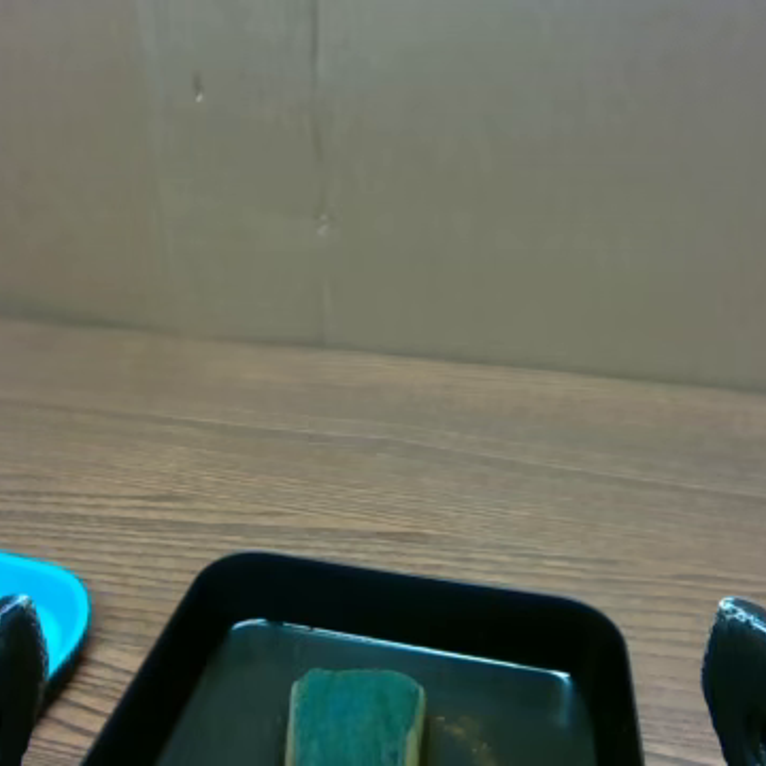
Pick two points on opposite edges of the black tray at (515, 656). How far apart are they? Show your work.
Actual size ~ 18.8 cm
Edges: (147, 659), (626, 659)
Size in pixels = 626 - 147 = 479 px
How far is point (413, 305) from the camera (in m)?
0.61
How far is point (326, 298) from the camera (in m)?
0.63
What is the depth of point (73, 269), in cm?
68.0
